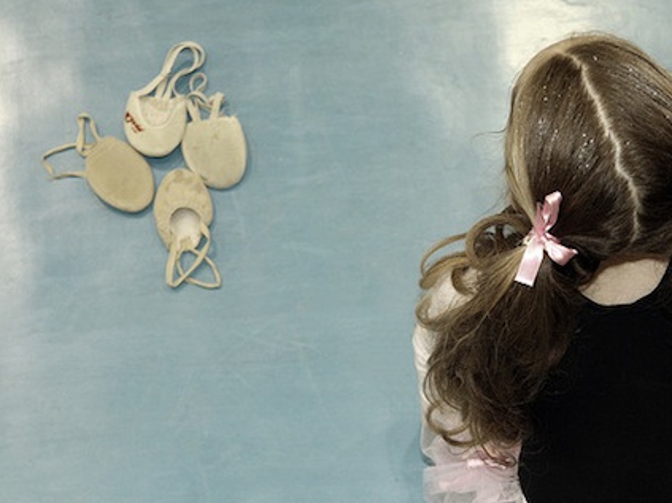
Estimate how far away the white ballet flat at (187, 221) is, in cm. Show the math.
Edges: (180, 168), (192, 285)
True span across the line of sight ≈ 13.4 cm
Apparent span = √((192 − 180)² + (285 − 168)²) = 118 px
Focal length ≈ 1180 px
Distance from the camera = focal length × true span ÷ apparent span = 1180 × 13.4 ÷ 118 = 134.0 cm
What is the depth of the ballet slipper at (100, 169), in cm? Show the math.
Edges: (60, 145), (146, 209)
True span across the line of sight ≈ 12.2 cm
Apparent span = √((146 − 60)² + (209 − 145)²) = 107 px
Distance from the camera = focal length × true span ÷ apparent span = 1180 × 12.2 ÷ 107 = 134.5 cm
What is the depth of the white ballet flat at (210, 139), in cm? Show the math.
Edges: (206, 77), (206, 185)
True span across the line of sight ≈ 12.4 cm
Apparent span = 185 − 77 = 108 px
Distance from the camera = focal length × true span ÷ apparent span = 1180 × 12.4 ÷ 108 = 135.5 cm
